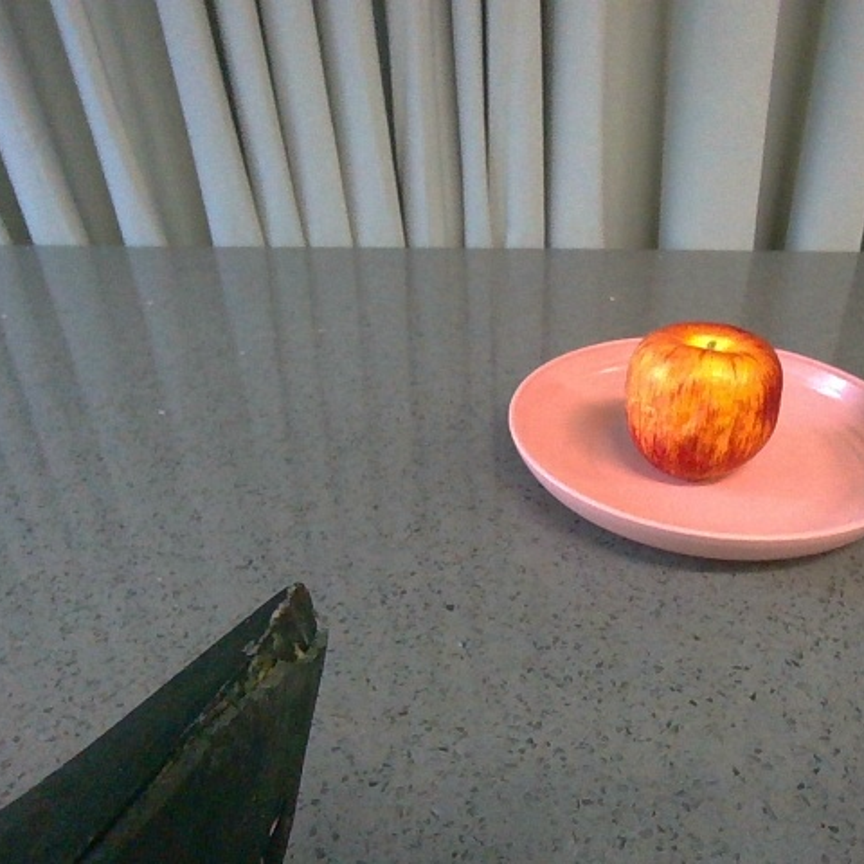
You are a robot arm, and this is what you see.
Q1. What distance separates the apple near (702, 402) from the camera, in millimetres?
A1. 295

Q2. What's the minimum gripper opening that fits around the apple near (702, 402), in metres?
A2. 0.065

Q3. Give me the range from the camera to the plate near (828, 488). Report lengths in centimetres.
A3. 32.6

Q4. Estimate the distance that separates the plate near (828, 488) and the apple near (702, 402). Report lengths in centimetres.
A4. 8.1

